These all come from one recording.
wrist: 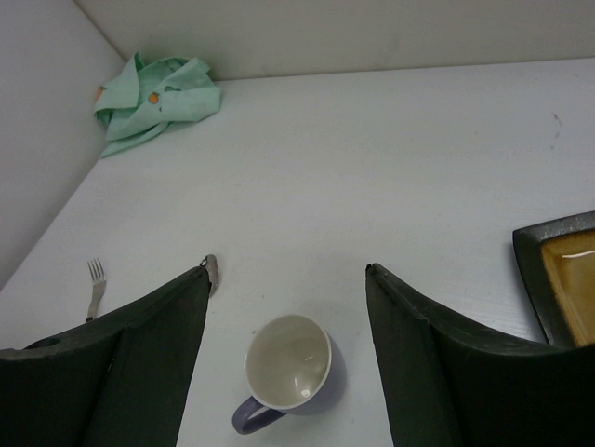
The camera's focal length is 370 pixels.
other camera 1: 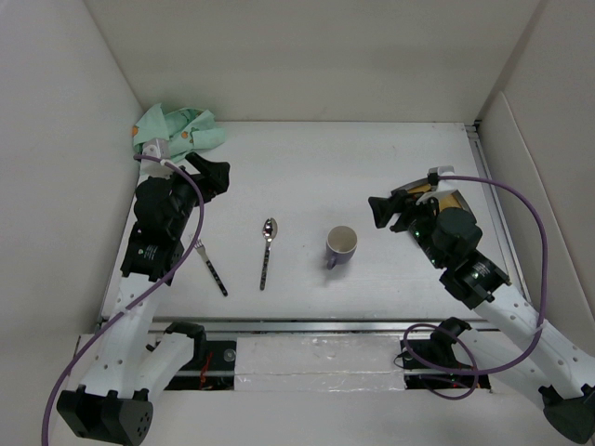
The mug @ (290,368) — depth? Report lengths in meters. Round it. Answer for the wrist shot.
In camera coordinates, the mug @ (290,368) has a depth of 0.37 metres.
